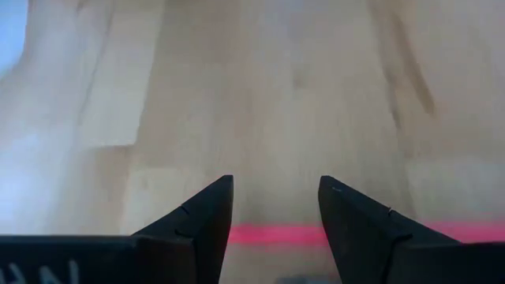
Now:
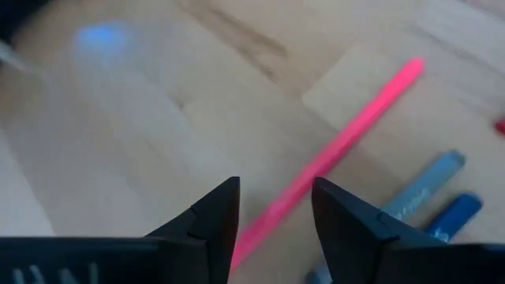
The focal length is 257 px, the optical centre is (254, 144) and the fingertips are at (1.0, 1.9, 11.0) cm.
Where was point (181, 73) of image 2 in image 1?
[317, 58]
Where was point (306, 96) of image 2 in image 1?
[410, 161]
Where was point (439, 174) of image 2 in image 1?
out of view
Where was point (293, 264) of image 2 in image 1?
out of view
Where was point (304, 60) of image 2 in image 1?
[442, 130]
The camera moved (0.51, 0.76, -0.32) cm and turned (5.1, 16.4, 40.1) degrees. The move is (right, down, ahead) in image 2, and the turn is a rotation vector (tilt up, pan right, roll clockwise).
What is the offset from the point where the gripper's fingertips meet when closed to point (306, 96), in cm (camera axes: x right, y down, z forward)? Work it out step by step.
In image 1: (410, 161)
Lens distortion: small
Corrected for the turn = (410, 161) rotated by (-5.1, -16.4, -40.1) degrees = (312, 110)
Parallax in y = 110 - 96 = 14 px
Pixels from centre = 110 - 144 = -34 px
Depth = (focal length * move down - pixels from centre * move ahead) / parallax = (257 * 0.76 - (-34) * (-0.32)) / 14 = (195.32 - 10.88) / 14 = 184.44 / 14 = 13.2 cm
Right of the camera = (x - centre x) * depth / focal length = (306 - 254) * 13.2 / 257 = 2.7 cm
Down from the camera = (y - centre y) * depth / focal length = (96 - 144) * 13.2 / 257 = -2.5 cm
Offset = (right, down, depth) - fingertips = (2.7, -2.5, 13.2) - (1.0, 1.9, 11.0) = (1.7, -4.4, 2.2) cm
If I closed now, would that point be between the fingertips? no
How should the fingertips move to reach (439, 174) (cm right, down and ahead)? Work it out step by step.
In image 1: out of view, so can't triangulate
Depth ~ 10.4 cm
Right of the camera = (x - centre x) * depth / focal length = (439 - 254) * 10.4 / 257 = 7.5 cm
Down from the camera = (y - centre y) * depth / focal length = (174 - 144) * 10.4 / 257 = 1.2 cm
Offset = (right, down, depth) - fingertips = (7.5, 1.2, 10.4) - (1.0, 1.9, 11.0) = (6.5, -0.7, -0.6) cm
If I closed now, would that point be between the fingertips? no
